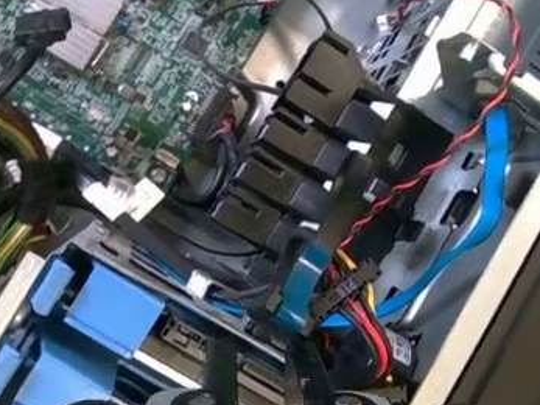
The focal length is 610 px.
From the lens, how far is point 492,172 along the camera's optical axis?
0.224 m

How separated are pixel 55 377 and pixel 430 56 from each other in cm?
20.6

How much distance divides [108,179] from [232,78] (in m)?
0.085

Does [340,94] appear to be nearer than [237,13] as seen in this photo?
Yes

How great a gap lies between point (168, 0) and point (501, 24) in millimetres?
172

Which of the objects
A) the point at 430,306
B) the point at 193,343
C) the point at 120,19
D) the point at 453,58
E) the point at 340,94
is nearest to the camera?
the point at 193,343

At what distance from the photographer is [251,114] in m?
0.347

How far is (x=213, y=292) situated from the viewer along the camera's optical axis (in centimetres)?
26.0

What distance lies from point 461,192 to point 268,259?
9.0cm

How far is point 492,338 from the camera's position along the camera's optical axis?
212 millimetres

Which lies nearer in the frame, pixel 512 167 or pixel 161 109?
pixel 512 167

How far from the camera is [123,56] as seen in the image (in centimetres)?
33.1

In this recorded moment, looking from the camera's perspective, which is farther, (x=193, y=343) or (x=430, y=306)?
(x=430, y=306)

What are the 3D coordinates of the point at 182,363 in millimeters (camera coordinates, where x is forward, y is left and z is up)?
(209, 30, -55)

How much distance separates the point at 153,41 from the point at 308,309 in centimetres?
21.5

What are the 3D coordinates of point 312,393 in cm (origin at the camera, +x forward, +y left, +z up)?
(12.3, -0.8, -3.8)

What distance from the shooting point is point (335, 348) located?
263mm

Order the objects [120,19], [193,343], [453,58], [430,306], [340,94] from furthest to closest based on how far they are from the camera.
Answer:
[120,19]
[340,94]
[430,306]
[453,58]
[193,343]

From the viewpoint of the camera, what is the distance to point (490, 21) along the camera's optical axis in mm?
285

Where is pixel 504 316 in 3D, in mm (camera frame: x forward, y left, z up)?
(212, -78, -38)

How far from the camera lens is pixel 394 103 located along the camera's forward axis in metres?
0.276

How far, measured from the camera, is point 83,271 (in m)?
0.199

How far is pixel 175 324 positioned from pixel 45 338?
4.5cm
